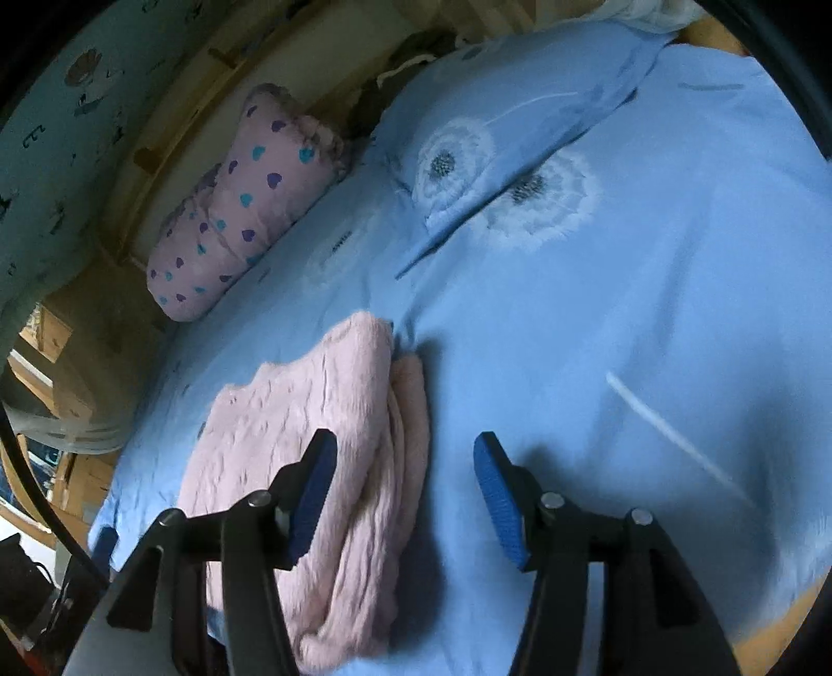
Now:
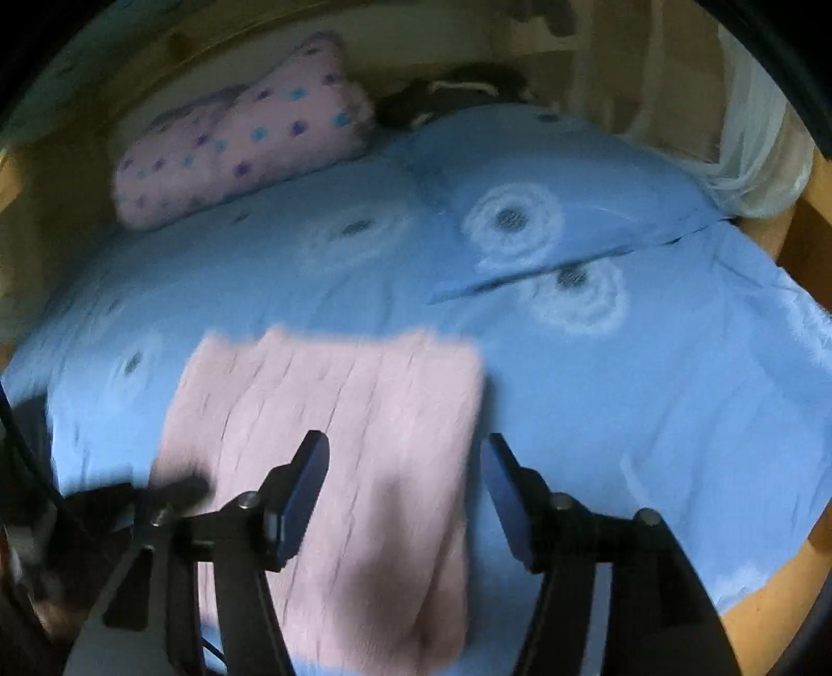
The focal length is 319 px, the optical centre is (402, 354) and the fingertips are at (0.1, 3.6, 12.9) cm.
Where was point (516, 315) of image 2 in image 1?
[472, 254]
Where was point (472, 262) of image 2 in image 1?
[424, 221]
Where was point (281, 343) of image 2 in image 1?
[266, 376]
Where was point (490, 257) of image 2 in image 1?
[435, 208]
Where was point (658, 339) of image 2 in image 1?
[644, 204]
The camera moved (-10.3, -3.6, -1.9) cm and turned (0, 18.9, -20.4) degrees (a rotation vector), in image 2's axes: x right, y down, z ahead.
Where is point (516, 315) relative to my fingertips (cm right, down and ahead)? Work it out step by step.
Match in image 1: (472, 254)
Lens distortion: small
Without the rotation = (472, 254) rotated by (0, -18.9, 20.4) degrees = (397, 269)
Shift in x = 397 − 516 = -119 px
Pixels from centre = 397 − 402 = -5 px
Depth = (focal length × move right − pixels from centre × move ahead) / shift = (319 × (-10.3) − (-5) × (-1.9)) / (-119) = (-3285.7 − 9.5) / (-119) = -3295.2 / (-119) = 27.7 cm
Right of the camera ≈ 10.4 cm
Down from the camera ≈ -3.6 cm
From the fingertips = (right, down, depth) − fingertips = (10.4, -3.6, 27.7) − (0.1, 3.6, 12.9) = (10.3, -7.2, 14.8) cm
Between the fingers? no
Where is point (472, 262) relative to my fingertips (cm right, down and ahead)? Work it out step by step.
Match in image 1: (424, 221)
Lens distortion: small
Without the rotation = (424, 221) rotated by (0, -18.9, 20.4) degrees = (366, 217)
Shift in x = 366 − 472 = -106 px
Pixels from centre = 366 − 402 = -36 px
Depth = (focal length × move right − pixels from centre × move ahead) / shift = (319 × (-10.3) − (-36) × (-1.9)) / (-106) = (-3285.7 − 68.4) / (-106) = -3354.1 / (-106) = 31.6 cm
Right of the camera ≈ 7.4 cm
Down from the camera ≈ -9.6 cm
From the fingertips = (right, down, depth) − fingertips = (7.4, -9.6, 31.6) − (0.1, 3.6, 12.9) = (7.3, -13.2, 18.7) cm
Between the fingers? no
